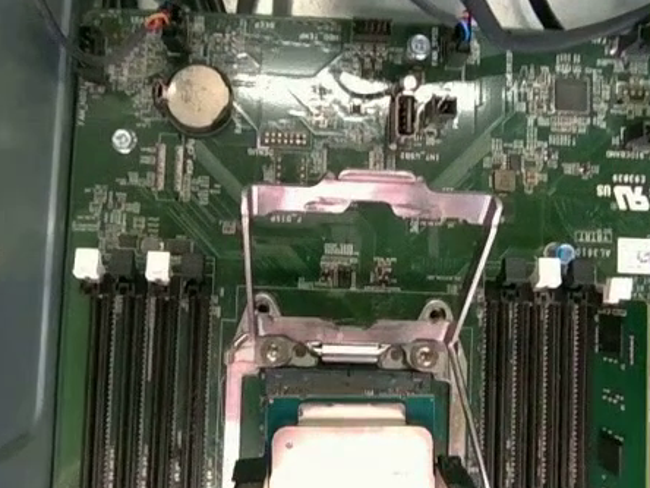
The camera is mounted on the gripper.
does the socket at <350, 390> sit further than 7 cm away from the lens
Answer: Yes.
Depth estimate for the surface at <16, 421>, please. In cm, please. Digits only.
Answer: 15.9
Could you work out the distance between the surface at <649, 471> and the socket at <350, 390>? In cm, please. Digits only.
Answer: 8.2
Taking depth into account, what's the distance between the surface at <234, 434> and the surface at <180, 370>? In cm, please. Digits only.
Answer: 2.6
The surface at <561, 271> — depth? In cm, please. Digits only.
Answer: 17.7
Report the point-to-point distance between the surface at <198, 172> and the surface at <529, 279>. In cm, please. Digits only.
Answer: 10.8
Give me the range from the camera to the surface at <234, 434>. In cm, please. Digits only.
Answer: 18.0
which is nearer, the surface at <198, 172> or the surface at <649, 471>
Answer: surface at <649, 471>
